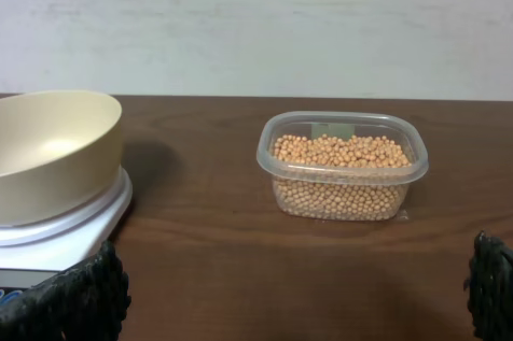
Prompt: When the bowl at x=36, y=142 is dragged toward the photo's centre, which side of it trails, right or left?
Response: Left.

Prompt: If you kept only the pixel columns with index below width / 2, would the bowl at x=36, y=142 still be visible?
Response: Yes.

